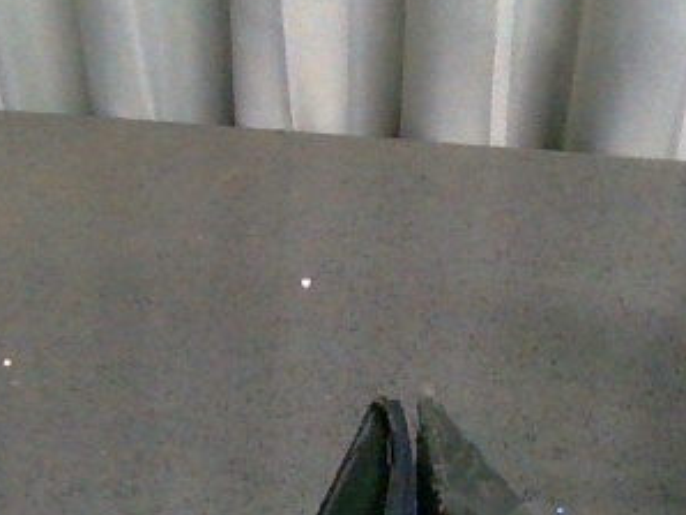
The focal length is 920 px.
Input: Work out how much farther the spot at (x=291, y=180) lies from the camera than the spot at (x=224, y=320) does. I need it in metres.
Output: 0.150
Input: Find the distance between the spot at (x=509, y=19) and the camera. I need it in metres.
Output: 0.646
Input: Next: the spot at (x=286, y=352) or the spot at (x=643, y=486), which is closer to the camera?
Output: spot at (x=643, y=486)
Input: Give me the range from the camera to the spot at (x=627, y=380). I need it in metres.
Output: 0.481
